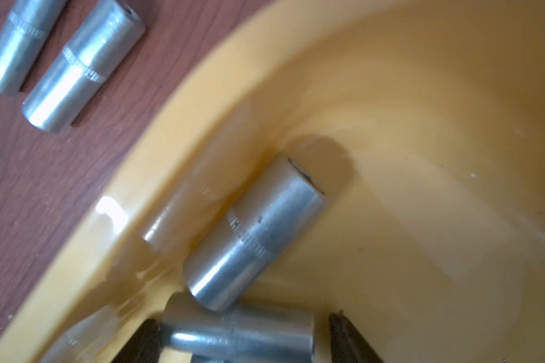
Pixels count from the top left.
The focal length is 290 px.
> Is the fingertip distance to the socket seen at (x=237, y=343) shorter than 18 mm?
yes
